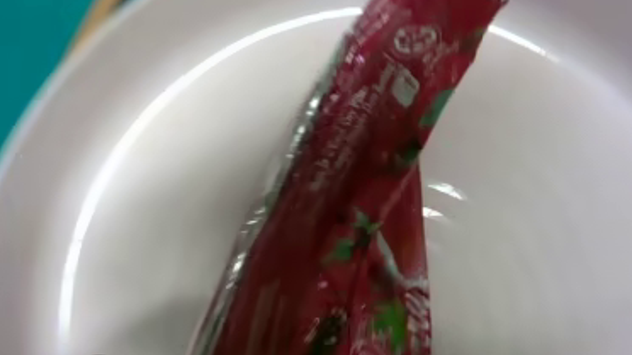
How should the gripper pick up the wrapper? Pinch it gently, since it looks thin and flexible and could slip or crumple.
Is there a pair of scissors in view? No, there isn't.
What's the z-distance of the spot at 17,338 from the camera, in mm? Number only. 118
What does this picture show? A blurry close-up shows a shiny red wrapper with green patches and pale printing over a glossy white round dish, with a bit of teal in the top left corner.
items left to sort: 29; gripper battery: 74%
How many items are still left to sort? There are 29 items left to sort.
